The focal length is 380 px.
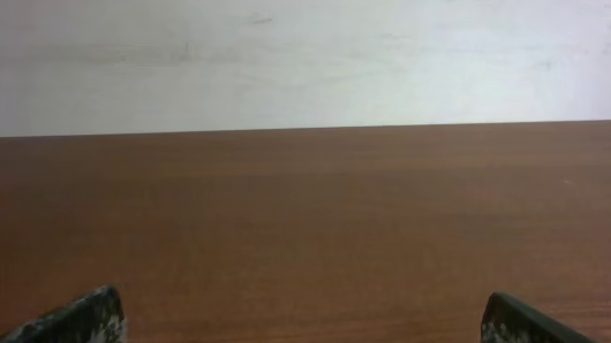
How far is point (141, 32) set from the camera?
55.4 centimetres

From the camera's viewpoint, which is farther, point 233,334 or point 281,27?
point 281,27

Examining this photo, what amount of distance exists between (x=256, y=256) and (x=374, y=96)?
14.07 inches

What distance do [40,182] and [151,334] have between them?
32.8cm

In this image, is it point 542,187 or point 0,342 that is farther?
point 542,187

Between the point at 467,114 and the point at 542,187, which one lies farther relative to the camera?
the point at 467,114

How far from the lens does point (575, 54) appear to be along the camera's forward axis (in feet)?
1.906

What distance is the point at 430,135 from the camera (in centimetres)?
59.7

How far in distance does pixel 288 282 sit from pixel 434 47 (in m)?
0.432

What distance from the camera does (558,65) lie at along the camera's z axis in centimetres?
58.9

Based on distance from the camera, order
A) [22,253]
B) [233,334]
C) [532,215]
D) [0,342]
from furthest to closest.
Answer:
[532,215]
[22,253]
[233,334]
[0,342]

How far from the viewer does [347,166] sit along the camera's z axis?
511 mm

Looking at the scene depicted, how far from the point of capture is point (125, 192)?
467 mm

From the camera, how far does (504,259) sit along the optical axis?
348 mm

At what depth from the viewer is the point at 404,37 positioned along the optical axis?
56.4cm

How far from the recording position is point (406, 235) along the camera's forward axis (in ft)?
1.256

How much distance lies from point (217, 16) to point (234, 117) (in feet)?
0.512

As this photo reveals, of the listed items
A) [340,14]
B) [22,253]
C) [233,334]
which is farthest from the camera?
[340,14]

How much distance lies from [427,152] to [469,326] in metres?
0.303

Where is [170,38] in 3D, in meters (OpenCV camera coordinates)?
(-0.201, -0.197, 0.558)

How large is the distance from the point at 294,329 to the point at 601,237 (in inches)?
12.76

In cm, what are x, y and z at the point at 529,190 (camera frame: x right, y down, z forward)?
(27.3, 2.3, 45.0)

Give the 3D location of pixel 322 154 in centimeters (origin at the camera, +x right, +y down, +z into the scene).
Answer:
(2.4, -2.4, 54.4)
